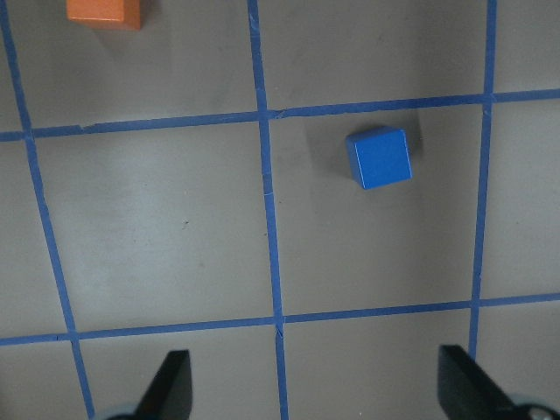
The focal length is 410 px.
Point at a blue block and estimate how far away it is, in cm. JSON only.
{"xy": [378, 150], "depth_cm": 38.9}
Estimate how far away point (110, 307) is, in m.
0.477
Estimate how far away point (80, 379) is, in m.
0.501
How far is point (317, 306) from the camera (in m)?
0.485
